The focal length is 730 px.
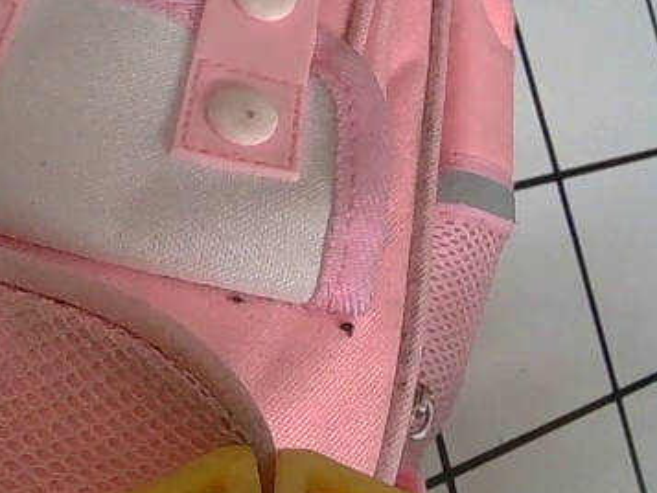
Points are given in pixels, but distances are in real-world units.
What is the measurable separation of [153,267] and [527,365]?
0.217m

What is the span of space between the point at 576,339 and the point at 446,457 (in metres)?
0.087

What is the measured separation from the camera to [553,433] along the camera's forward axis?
314 mm

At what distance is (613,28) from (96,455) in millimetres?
350

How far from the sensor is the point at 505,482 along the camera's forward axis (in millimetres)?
297

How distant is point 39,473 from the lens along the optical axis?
10.1cm

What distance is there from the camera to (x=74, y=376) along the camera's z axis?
103 mm

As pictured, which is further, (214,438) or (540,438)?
(540,438)

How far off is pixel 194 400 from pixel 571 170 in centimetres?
27.7

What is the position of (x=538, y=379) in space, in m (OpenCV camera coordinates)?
(0.086, 0.055, 0.314)

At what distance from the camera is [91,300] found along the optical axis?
3.97 inches

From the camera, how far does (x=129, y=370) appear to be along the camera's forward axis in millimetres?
103

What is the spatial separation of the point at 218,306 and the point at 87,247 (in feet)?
0.088

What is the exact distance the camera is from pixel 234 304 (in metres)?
0.139

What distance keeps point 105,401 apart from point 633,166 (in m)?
0.323

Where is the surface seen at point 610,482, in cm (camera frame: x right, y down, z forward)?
(11.9, 10.1, 32.8)

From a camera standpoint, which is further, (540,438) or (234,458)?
(540,438)

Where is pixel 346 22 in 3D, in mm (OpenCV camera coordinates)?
(4, -52, 169)

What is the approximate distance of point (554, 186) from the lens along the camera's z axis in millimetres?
335

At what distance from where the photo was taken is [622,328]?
0.346 meters
